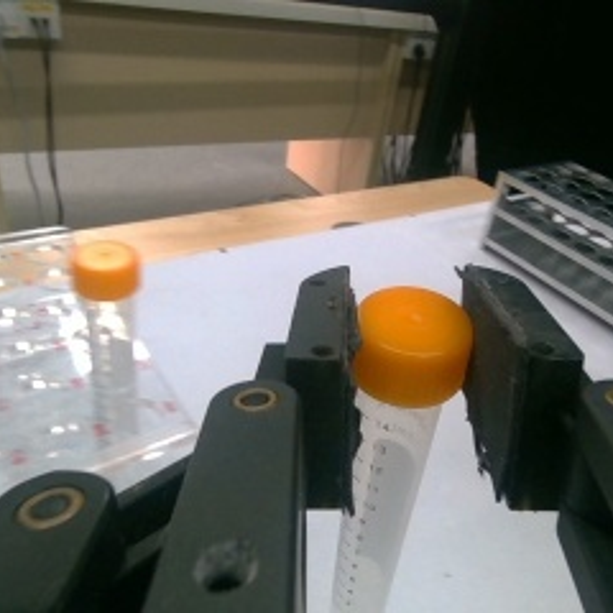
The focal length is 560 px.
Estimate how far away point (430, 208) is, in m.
0.60
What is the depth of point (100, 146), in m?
1.42
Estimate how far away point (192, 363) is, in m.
0.32
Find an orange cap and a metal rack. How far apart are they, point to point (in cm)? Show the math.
Orange cap: at (412, 358), depth ≈ 9.6 cm
Metal rack: at (550, 210), depth ≈ 47.4 cm
Offset in the image plane ≈ 18.5 cm
Depth offset = 47.4 - 9.6 = 37.8 cm
Straight-line distance = √(offset in the image plane² + depth offset²) = √(18.5² + 37.8²) = 42.1 cm
